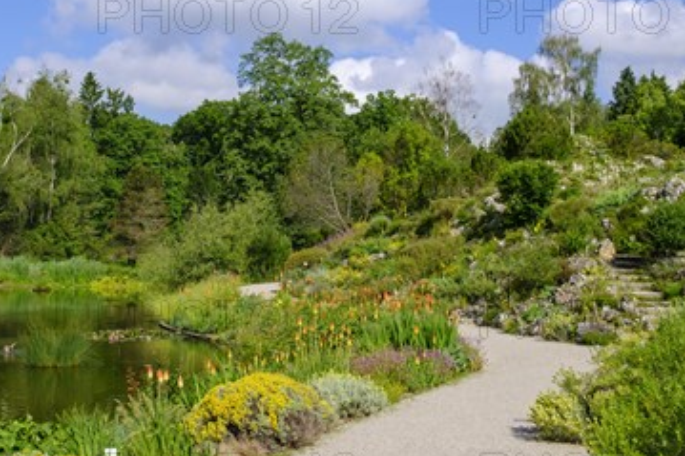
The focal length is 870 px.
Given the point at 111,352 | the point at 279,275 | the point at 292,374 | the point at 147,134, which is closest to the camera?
the point at 292,374

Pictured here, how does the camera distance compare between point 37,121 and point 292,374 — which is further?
point 37,121

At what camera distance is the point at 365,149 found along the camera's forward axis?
48.8m

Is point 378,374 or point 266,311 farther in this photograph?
point 266,311

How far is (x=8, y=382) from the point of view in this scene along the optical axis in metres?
13.8

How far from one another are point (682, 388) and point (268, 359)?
8.25 metres

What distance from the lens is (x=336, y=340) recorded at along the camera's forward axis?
12.3 m

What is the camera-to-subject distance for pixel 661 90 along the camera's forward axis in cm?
5614

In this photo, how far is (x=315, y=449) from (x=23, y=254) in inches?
1489

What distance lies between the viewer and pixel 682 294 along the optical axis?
16.4 metres

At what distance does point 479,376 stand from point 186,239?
63.1ft

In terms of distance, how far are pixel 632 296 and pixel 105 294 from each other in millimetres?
21316

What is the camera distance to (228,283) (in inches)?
985

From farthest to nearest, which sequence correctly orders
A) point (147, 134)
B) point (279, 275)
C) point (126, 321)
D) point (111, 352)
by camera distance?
point (147, 134)
point (279, 275)
point (126, 321)
point (111, 352)

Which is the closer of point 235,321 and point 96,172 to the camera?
point 235,321

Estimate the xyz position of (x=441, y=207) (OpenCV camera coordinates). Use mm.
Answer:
(3106, -664, 27673)

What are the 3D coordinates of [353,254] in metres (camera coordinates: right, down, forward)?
(0.33, 0.80, 26.07)

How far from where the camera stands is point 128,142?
188 feet

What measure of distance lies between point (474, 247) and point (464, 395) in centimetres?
1259

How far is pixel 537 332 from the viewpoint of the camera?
1582 centimetres

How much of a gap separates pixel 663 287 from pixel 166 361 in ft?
30.8

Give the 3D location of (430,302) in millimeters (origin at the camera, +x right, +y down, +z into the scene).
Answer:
(1346, 1150, 13579)

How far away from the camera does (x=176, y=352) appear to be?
57.2 ft
